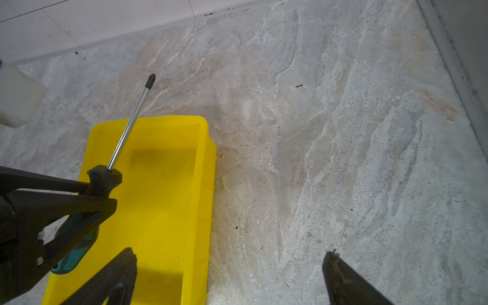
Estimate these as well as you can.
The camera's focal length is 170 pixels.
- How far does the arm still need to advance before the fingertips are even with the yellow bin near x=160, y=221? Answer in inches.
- around 5.3 in
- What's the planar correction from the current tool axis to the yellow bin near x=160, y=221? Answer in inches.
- left 4.5 in, then down 4.3 in
